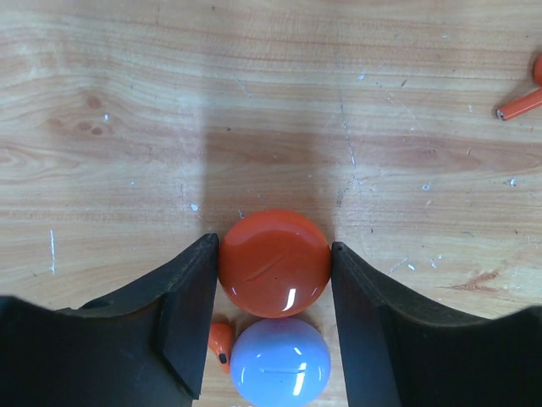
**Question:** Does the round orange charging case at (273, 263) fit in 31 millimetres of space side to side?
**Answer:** nope

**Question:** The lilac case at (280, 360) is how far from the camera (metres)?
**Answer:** 0.151

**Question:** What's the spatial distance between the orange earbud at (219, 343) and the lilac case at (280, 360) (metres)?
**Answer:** 0.031

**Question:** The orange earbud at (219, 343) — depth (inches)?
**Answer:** 6.2

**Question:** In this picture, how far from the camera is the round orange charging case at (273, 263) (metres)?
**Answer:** 0.130

